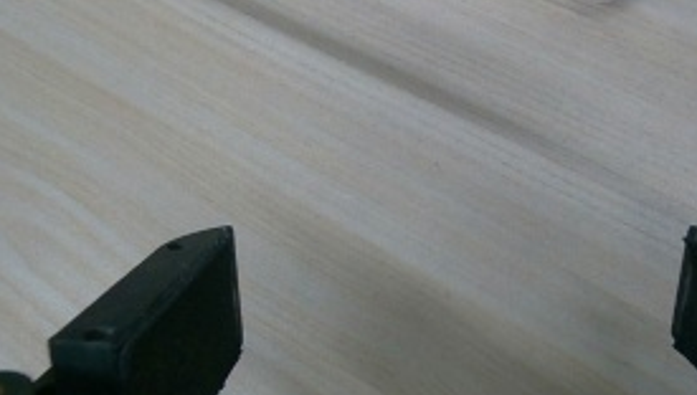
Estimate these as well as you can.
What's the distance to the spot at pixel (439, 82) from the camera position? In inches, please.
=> The depth of the spot at pixel (439, 82) is 5.4 in.
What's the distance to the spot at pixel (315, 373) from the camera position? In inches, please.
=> The depth of the spot at pixel (315, 373) is 5.0 in.
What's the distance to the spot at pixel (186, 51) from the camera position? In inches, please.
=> The depth of the spot at pixel (186, 51) is 6.2 in.
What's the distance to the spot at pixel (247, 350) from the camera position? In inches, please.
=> The depth of the spot at pixel (247, 350) is 5.2 in.
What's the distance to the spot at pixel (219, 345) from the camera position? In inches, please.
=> The depth of the spot at pixel (219, 345) is 3.5 in.
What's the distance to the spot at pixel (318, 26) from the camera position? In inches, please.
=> The depth of the spot at pixel (318, 26) is 5.9 in.
